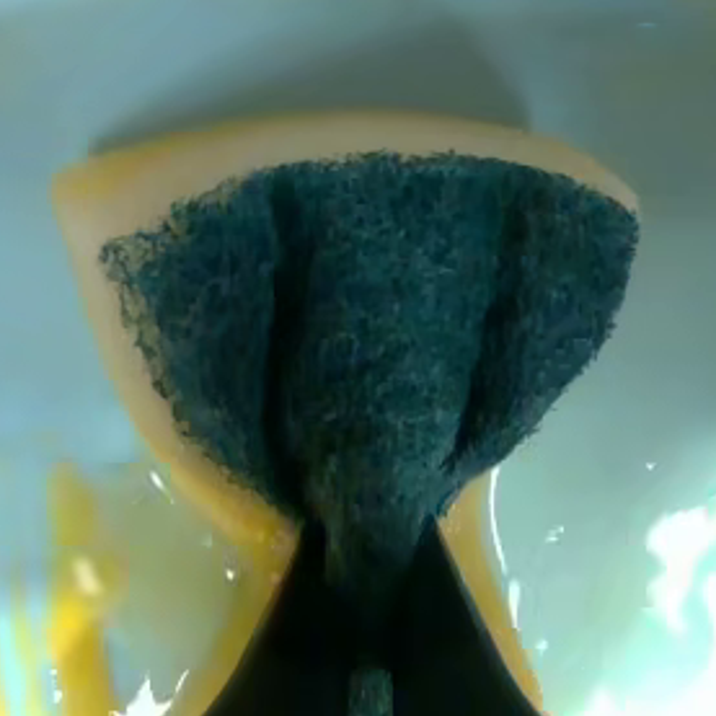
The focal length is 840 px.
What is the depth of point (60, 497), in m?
0.100
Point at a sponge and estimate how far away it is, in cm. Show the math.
Position in the image: (363, 290)
Endpoints: (60, 211), (499, 459)
Apparent span = √((499 - 60)² + (459 - 211)²) = 504 px
Actual span ≈ 6.0 cm
Distance = focal length × actual span / apparent span = 840 × 6.0 / 504 = 10.0 cm
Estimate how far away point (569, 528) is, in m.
0.116
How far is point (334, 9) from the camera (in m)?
0.100
